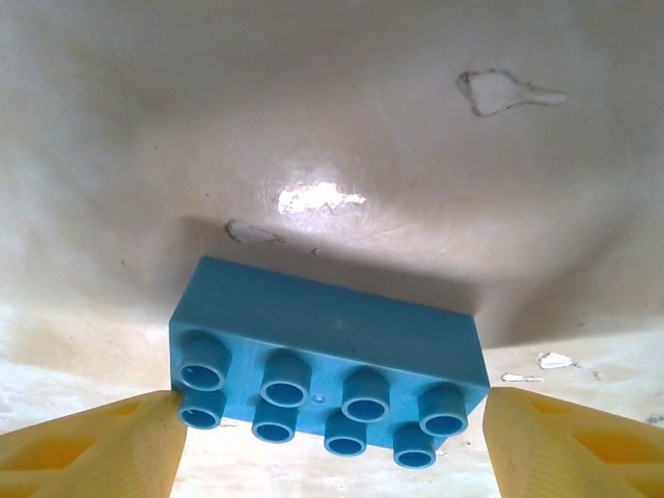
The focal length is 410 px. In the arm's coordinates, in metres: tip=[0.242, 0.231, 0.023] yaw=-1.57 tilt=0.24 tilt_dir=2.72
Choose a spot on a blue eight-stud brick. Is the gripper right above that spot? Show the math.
Blue eight-stud brick: pixel (327, 358)
Spot straight below the gripper: (334, 407)
Error right in the picture ≈ -0.002 m
Error up in the picture ≈ 0.022 m
Picture right, in the arm's axes = (cos(yaw), sin(yaw)) = (cos(-1.57), sin(-1.57)) = (0.001, -1.000)
Picture up, in the arm's axes = (-sin(yaw), cos(yaw)) = (1.000, 0.001)
Move = error right × picture right + error up × picture up = -0.002 × (0.001, -1.000) + 0.022 × (1.000, 0.001) = (0.022, 0.002) m
Goal = tip + move = (0.242, 0.231) + (0.022, 0.002) = (0.264, 0.233) m
Length of the move = √(0.022² + 0.002²) = 0.022 m
Lined up (within 0.02 m)? 0.022 ≥ 0.02, so no
